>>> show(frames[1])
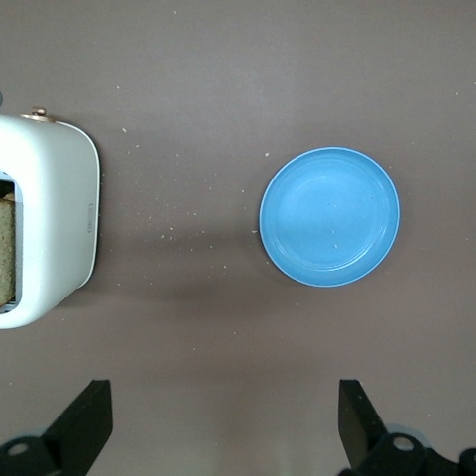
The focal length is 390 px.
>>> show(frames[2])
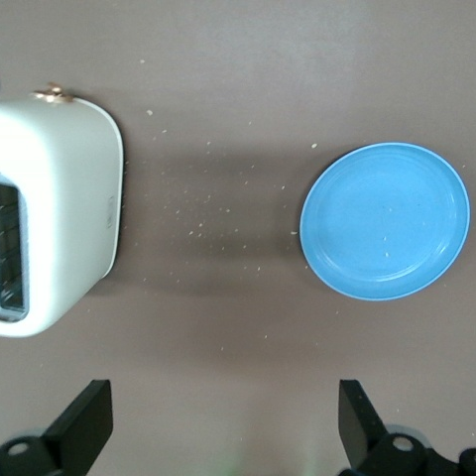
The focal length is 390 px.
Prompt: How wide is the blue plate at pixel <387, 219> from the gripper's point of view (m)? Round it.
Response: Roughly 0.20 m.

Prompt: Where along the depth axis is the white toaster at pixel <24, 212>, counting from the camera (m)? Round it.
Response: Roughly 0.33 m.

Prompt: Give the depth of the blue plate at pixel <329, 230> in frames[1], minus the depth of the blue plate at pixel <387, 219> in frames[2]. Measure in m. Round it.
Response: 0.09 m.

